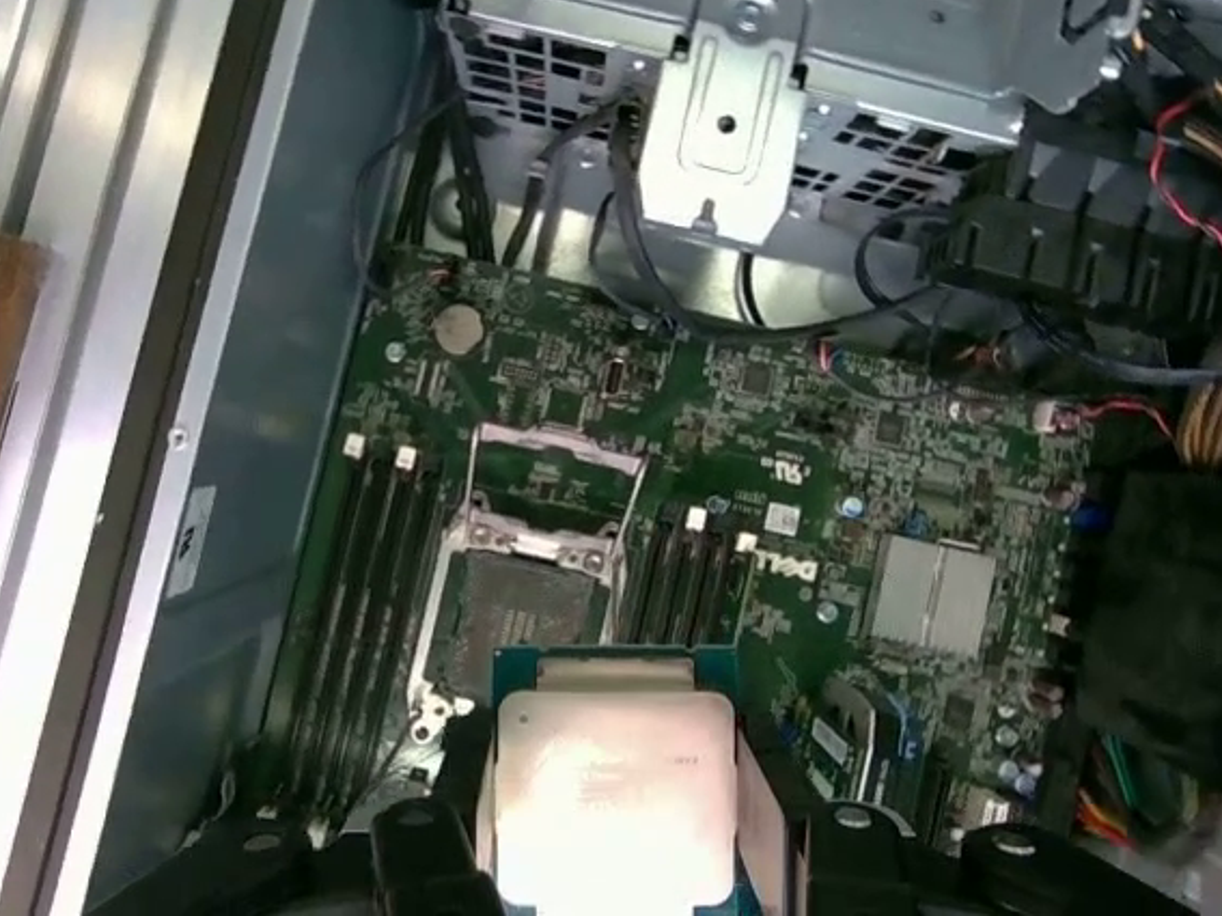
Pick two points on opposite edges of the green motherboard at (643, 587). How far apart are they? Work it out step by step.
Physical size ≈ 29.9 cm
Edges: (313, 515), (1035, 674)
Size in the image = √((1035 - 313)² + (674 - 515)²) = 739 px
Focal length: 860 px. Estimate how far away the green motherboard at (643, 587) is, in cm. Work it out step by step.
Distance from the camera = focal length × physical size / size in the image = 860 × 29.9 / 739 = 34.8 cm
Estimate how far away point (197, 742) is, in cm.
28.0
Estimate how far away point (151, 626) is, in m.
0.20
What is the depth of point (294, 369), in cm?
28.7
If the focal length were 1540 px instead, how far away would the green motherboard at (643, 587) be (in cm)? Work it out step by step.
Distance from the camera = focal length × physical size / size in the image = 1540 × 29.9 / 739 = 62.3 cm
